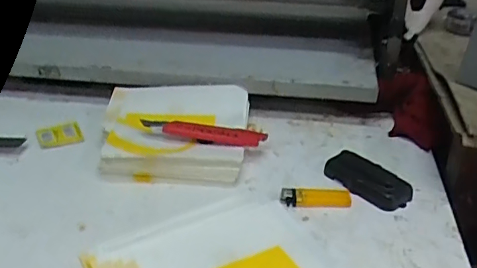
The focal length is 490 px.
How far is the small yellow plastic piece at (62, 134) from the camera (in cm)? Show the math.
Edges: (37, 139), (81, 130)
Physical size ≈ 6.4 cm
Size in the image = sqrt((81 - 37)^2 + (139 - 130)^2) = 45 px
Depth = focal length * physical size / size in the image = 490 * 6.4 / 45 = 69.7 cm
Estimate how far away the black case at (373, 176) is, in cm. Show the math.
Edges: (329, 158), (408, 202)
Physical size ≈ 11.0 cm
Size in the image = sqrt((408 - 329)^2 + (202 - 158)^2) = 90 px
Depth = focal length * physical size / size in the image = 490 * 11.0 / 90 = 59.9 cm
